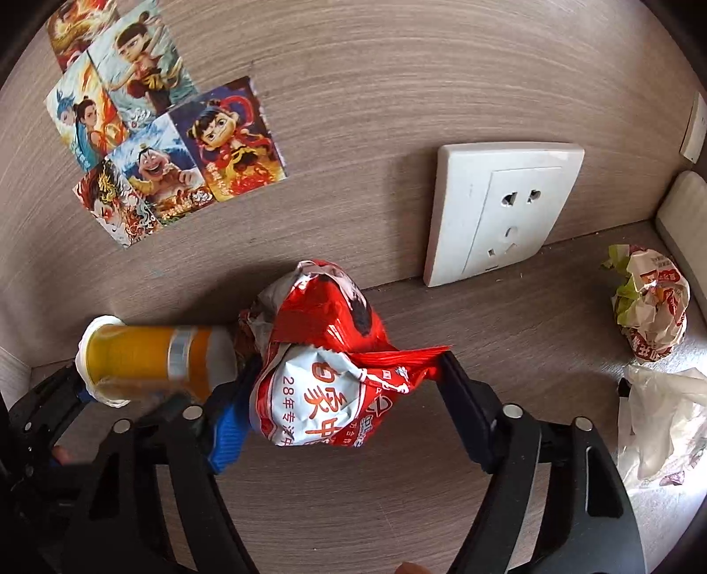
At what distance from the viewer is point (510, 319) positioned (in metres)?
0.136

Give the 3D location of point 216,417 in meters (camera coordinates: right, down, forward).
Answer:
(-0.042, 0.039, 0.069)

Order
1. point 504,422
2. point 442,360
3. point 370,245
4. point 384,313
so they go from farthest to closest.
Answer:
point 384,313 → point 370,245 → point 442,360 → point 504,422

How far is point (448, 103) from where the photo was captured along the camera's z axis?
0.066 meters

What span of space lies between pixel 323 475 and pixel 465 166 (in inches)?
5.70

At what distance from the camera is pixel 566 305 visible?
133mm

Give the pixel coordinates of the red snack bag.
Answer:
(328,371)

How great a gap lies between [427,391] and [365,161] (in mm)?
106

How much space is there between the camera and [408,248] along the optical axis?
131 millimetres

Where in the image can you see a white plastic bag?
[663, 424]

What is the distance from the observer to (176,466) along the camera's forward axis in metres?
0.046

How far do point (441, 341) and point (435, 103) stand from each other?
11.2 centimetres

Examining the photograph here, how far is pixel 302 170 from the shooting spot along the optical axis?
0.267 ft

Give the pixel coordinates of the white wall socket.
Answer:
[498, 211]

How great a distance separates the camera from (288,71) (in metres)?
0.051

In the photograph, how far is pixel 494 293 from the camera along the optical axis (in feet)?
0.479

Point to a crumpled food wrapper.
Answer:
(648, 304)

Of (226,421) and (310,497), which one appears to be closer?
(226,421)

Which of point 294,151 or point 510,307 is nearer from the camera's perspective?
point 294,151

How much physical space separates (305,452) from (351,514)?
1.54 inches

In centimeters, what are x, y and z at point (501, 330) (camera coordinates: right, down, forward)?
(8.2, 2.2, 13.4)
